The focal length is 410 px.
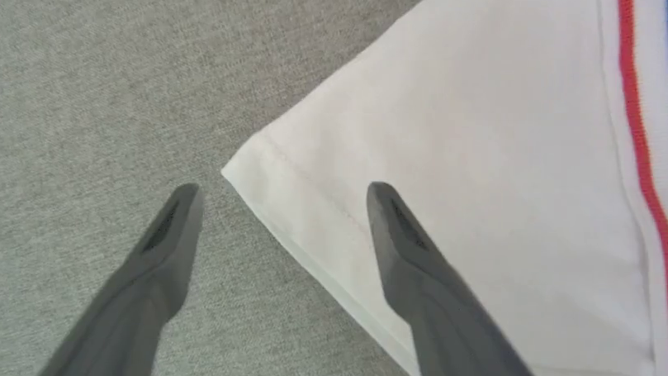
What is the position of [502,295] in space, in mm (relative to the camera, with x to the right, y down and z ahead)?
(56, 36, 148)

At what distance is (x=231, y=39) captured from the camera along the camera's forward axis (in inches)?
5.75

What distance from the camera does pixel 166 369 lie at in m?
0.153

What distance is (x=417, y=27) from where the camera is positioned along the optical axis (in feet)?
0.469

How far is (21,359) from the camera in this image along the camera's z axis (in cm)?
15.5

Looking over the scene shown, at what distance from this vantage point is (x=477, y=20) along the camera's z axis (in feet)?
0.466

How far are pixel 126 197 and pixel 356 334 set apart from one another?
0.097 m

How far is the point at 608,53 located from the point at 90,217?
195mm

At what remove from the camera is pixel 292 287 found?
14.9 centimetres

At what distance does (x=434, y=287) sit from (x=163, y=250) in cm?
5.1

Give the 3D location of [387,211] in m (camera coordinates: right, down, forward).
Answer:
(0.012, 0.005, 0.095)

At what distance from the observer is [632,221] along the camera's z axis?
5.73 inches

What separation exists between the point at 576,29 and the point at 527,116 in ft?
0.117

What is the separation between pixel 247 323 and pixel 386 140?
8.2 cm

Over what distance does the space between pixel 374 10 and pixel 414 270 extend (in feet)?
0.335

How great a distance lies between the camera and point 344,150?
14.5cm

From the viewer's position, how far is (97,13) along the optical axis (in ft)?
0.488

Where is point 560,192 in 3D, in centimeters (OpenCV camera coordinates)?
(7.6, 0.1, 14.5)
